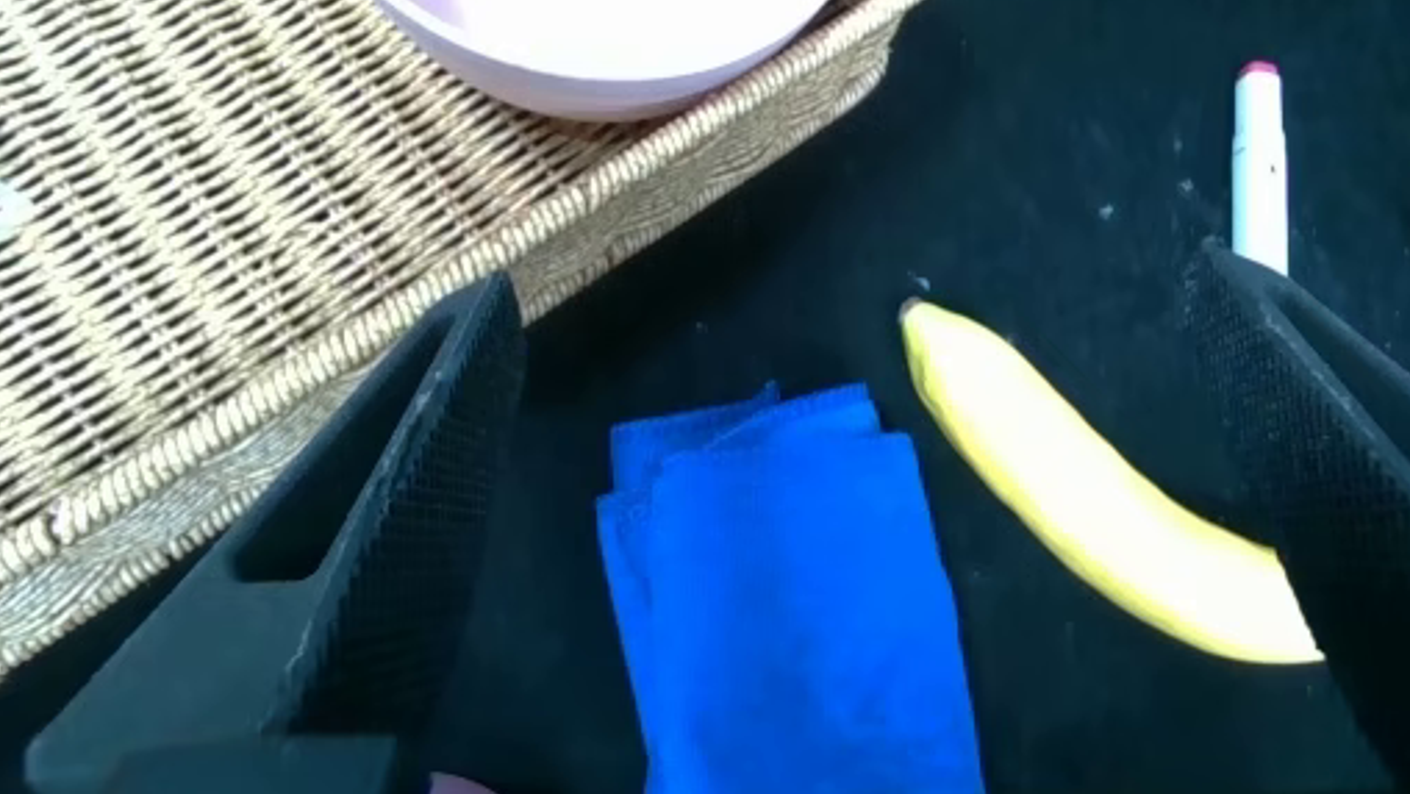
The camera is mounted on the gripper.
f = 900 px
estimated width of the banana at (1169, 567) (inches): 1.4
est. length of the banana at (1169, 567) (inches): 5.9
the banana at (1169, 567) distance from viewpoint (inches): 10.4
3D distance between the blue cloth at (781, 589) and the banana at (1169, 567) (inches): 4.7
